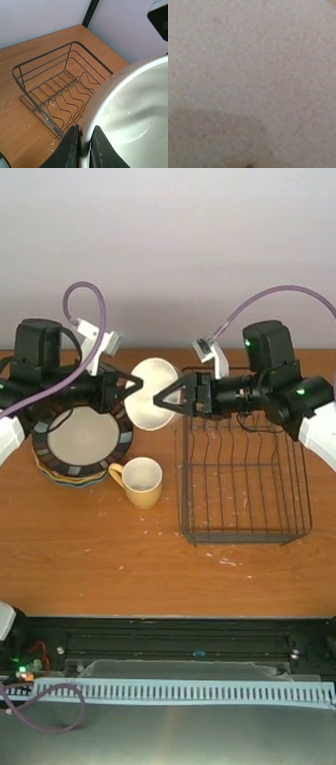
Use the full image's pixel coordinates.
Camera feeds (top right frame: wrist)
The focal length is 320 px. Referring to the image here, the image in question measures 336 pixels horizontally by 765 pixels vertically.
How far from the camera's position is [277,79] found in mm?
61

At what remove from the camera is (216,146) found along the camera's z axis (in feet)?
0.18

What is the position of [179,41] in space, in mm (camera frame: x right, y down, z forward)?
(-14, -8, 60)

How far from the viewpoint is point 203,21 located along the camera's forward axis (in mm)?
62

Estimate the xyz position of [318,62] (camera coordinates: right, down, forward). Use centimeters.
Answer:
(1.3, -0.4, 6.5)

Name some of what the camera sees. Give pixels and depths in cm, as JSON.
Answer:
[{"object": "cream bowl", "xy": [220, 118], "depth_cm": 5.7}]

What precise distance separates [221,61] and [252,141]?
0.02 metres

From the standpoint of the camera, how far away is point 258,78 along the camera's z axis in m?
0.06

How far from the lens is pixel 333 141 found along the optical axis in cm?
6.0

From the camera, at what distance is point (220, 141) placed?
56 mm

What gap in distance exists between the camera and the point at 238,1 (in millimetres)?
66

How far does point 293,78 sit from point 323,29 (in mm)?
14

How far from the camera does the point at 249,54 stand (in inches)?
2.42

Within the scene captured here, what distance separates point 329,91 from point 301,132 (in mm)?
10
